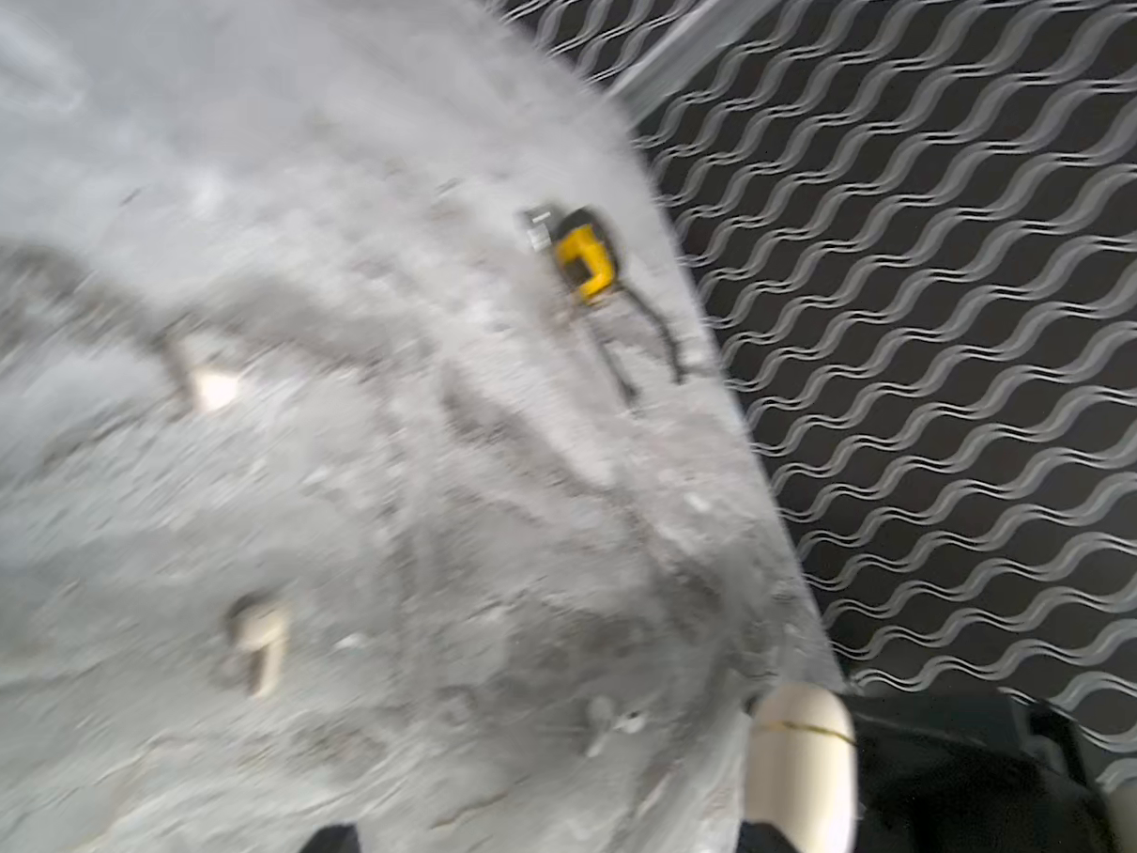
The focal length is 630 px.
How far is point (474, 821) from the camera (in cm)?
28.3
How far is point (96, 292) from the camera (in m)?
0.232
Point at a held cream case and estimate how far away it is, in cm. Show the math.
Position in the image: (806, 786)
Edge pixels: (745, 782), (856, 782)
Span in pixels = 856 − 745 = 111 px
Real span ≈ 2.5 cm
Depth = focal length × real span / span in pixels = 630 × 2.5 / 111 = 14.2 cm
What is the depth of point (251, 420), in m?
0.263
